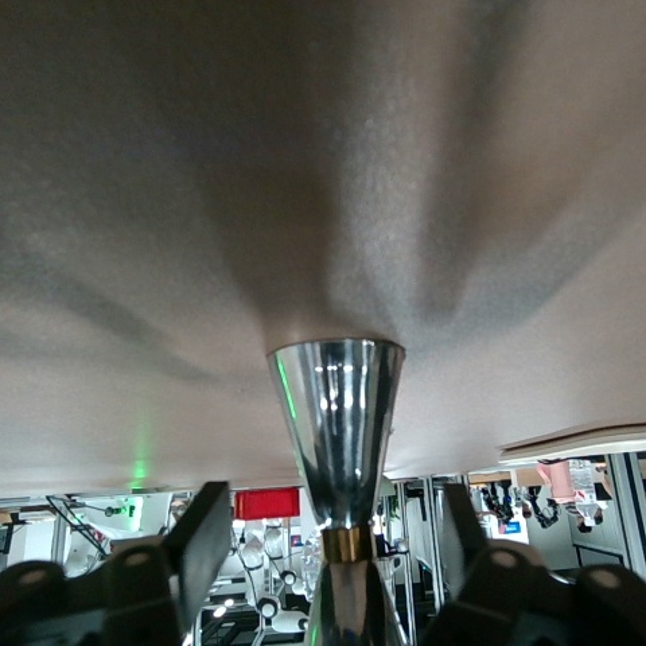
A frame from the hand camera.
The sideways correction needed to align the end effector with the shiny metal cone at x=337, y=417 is 0.2 cm right.
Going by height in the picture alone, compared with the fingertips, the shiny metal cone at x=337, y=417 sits higher.
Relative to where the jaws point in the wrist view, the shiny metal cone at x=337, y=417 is 4.0 cm up.
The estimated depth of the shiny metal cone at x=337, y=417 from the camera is 14.0 cm.
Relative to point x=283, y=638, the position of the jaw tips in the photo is higher.
